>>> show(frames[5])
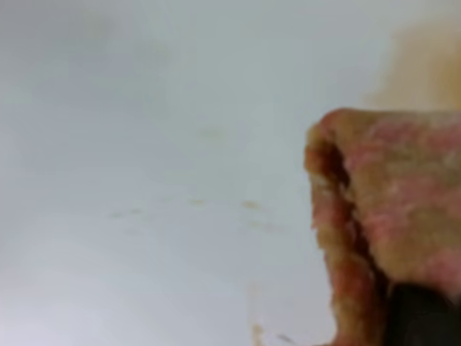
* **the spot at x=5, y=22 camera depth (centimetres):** 20.2
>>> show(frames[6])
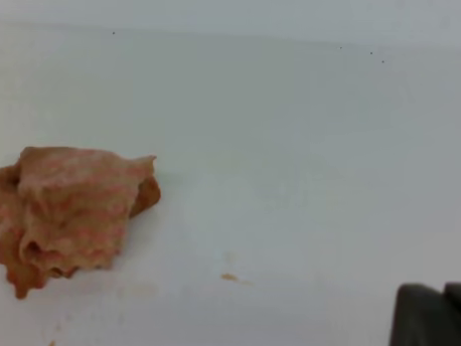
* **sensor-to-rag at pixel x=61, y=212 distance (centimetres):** 28.8
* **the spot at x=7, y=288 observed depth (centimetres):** 28.1
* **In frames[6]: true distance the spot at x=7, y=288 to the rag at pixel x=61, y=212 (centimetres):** 4.3
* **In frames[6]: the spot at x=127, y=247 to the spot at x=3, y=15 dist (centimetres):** 25.5
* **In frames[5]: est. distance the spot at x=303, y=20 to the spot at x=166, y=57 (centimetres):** 4.7
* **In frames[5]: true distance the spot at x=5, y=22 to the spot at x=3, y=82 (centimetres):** 2.0
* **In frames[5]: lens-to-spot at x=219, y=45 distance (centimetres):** 20.7
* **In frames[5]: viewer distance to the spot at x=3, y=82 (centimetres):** 20.7
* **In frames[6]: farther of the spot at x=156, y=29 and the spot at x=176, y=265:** spot at x=156, y=29
